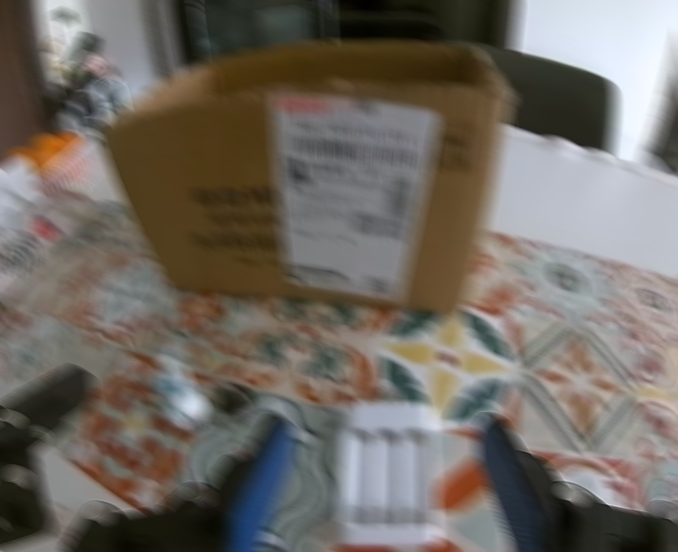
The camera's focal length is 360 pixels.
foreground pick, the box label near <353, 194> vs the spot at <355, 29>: the box label near <353, 194>
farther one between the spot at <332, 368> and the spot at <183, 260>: the spot at <183, 260>
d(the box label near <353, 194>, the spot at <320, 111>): 1.9 inches
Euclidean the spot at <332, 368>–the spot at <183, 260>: 5.4 inches
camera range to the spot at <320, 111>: 6.1 inches
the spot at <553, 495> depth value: 2.4 inches
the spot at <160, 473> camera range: 6.9 inches
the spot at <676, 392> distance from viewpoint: 6.5 inches
